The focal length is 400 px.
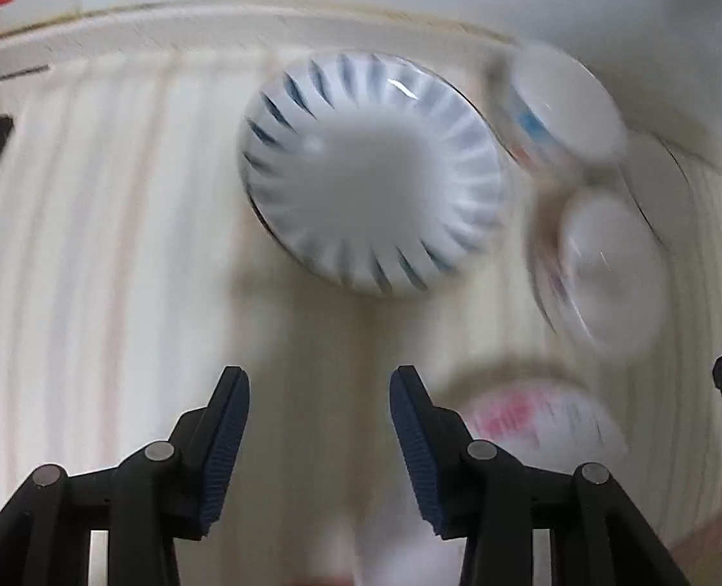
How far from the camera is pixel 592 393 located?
26.9cm

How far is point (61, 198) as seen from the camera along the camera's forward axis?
215mm

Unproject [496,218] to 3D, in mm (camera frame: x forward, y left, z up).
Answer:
(275, -101, 53)

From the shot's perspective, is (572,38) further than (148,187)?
Yes

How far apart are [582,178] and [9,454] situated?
0.512 metres

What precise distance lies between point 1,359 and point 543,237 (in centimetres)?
41.4

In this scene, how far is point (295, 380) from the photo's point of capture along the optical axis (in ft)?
0.747

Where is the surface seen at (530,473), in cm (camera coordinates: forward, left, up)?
(7.3, -3.7, -3.9)

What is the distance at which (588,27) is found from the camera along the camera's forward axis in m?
0.246

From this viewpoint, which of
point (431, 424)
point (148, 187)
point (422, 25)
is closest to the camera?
point (431, 424)

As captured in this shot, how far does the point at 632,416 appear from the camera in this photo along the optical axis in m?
0.275

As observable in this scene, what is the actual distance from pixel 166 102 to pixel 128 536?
0.951 feet

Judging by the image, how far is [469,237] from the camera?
0.270m

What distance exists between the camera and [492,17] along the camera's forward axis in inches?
10.05

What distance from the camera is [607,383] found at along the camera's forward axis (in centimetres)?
27.4

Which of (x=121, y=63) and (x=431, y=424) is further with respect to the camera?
(x=121, y=63)

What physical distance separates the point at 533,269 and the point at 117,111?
13.35 inches

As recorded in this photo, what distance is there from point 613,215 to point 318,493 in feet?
0.896

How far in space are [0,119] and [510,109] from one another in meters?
0.430

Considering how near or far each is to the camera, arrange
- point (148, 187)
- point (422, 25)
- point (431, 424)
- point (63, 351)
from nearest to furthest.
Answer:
point (431, 424) → point (63, 351) → point (148, 187) → point (422, 25)

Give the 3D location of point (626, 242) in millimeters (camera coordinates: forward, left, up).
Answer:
(246, -201, 34)

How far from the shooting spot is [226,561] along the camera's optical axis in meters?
0.196
